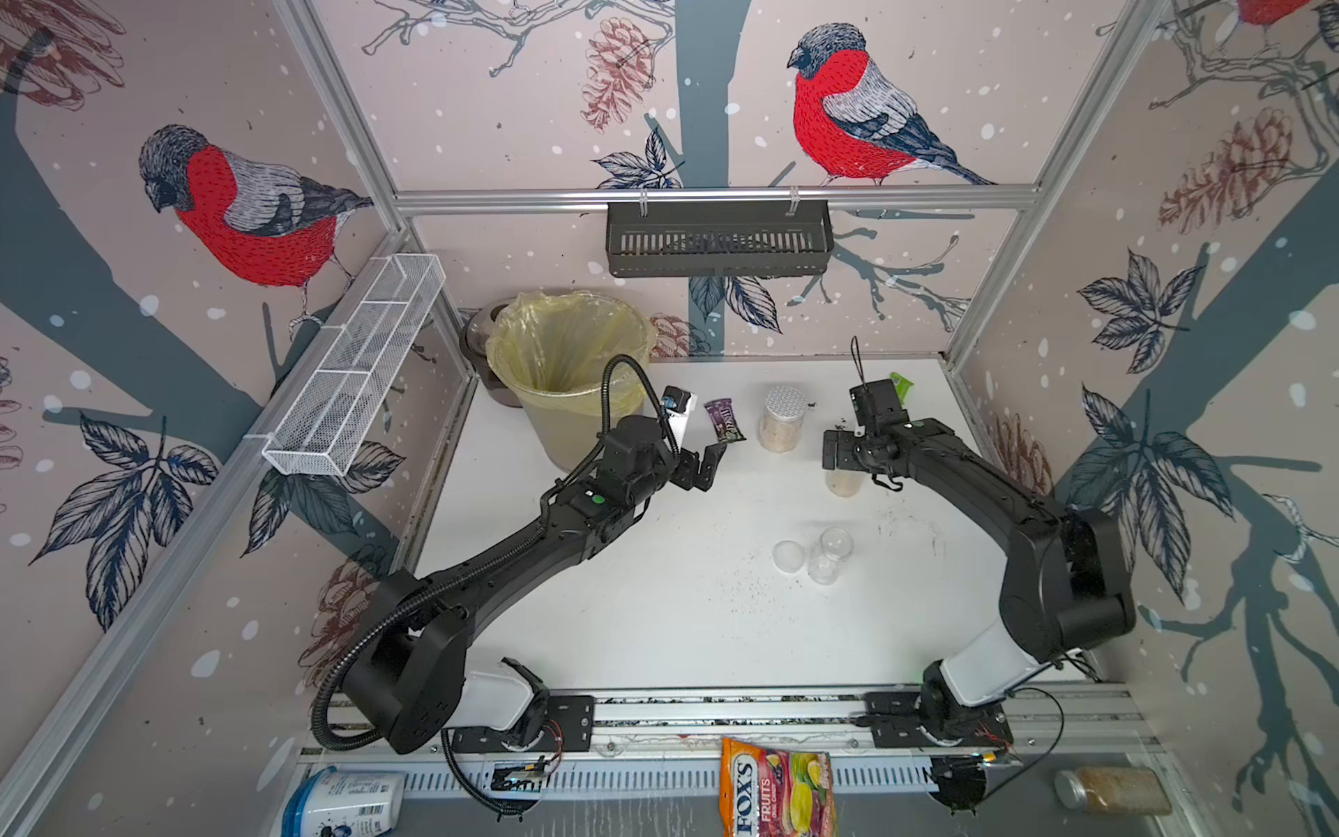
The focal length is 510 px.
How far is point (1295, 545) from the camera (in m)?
0.542
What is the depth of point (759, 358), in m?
1.269
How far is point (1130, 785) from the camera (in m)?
0.661
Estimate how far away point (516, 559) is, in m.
0.505
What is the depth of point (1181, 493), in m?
0.663
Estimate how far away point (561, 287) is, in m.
1.132
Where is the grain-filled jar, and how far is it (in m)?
(1117, 791), 0.656 m
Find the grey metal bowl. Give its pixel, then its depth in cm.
(473, 337), 105.3 cm
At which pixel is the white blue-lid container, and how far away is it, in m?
(330, 802), 0.638 m
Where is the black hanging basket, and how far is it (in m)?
(666, 243), 1.084 m
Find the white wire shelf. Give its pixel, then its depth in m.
(394, 293), 0.921 m
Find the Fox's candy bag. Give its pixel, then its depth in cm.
(761, 792), 66.8 cm
